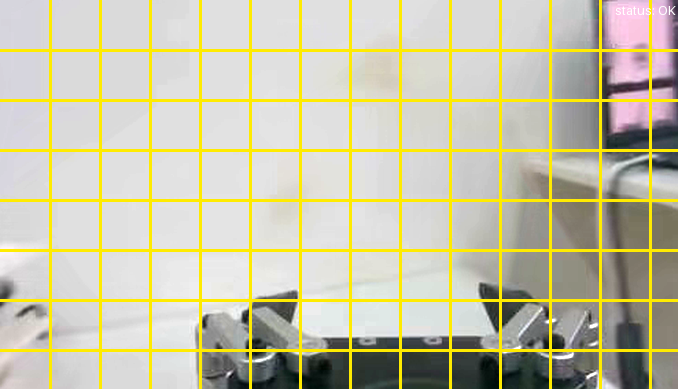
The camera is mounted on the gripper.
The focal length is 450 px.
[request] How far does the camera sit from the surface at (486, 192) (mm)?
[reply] 727 mm
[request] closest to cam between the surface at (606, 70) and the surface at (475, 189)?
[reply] The surface at (606, 70)
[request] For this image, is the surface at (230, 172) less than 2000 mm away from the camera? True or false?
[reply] True
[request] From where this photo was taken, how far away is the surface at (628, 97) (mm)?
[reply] 632 mm
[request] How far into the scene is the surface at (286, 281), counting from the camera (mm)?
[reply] 702 mm
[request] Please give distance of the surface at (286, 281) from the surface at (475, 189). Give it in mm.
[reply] 335 mm
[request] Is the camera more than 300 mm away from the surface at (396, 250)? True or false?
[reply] True
